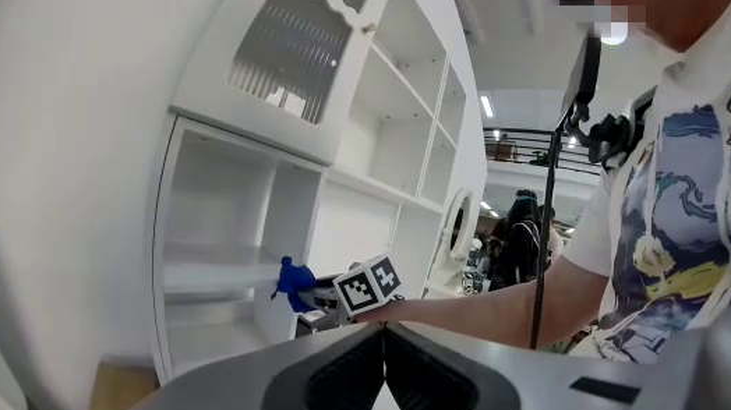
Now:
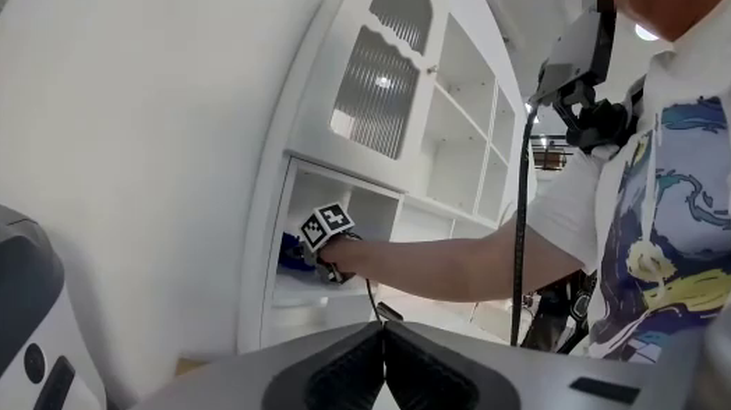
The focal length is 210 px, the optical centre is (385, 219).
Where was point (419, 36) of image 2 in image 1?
out of view
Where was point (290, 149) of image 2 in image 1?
[177, 106]
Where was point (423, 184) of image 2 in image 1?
[362, 164]
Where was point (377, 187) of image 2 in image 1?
[292, 157]
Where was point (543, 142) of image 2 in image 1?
[496, 134]
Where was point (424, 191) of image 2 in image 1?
[364, 172]
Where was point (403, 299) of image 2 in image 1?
hidden
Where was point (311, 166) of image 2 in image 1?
[204, 128]
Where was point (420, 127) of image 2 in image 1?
[349, 91]
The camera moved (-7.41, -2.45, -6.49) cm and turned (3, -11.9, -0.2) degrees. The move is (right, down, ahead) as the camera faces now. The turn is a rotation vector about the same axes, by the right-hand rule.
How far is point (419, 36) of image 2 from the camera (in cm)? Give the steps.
In image 1: out of view, so can't triangulate
Estimated depth: about 43.1 cm
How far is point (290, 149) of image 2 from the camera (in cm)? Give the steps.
In image 1: (177, 106)
Lens distortion: too large to triangulate
Estimated depth: about 31.1 cm
